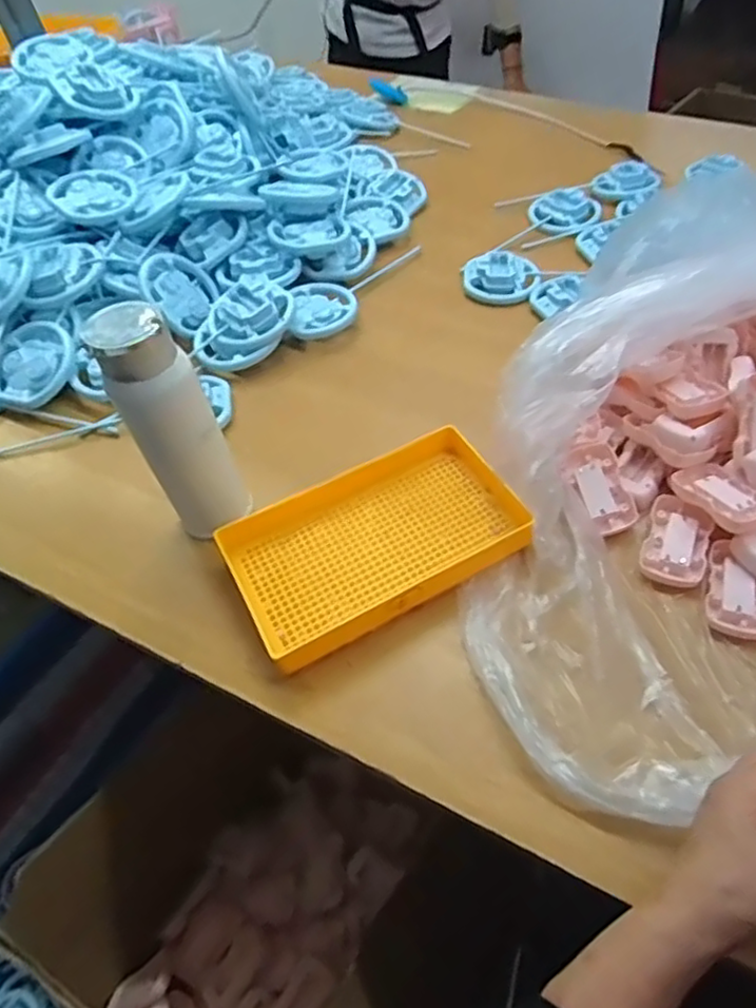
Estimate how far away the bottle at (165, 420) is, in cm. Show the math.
Edge pixels: (111, 304), (230, 523)
True size ≈ 20.8 cm
Size in the image = √((230 − 111)² + (523 − 304)²) = 249 px
Focal length ≈ 670 px
Depth = focal length × true size ÷ size in the image = 670 × 20.8 ÷ 249 = 56.0 cm
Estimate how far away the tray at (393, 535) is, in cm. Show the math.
Edge pixels: (246, 607), (502, 480)
True size ≈ 25.5 cm
Size in the image = √((502 − 246)² + (607 − 480)²) = 286 px
Depth = focal length × true size ÷ size in the image = 670 × 25.5 ÷ 286 = 59.7 cm
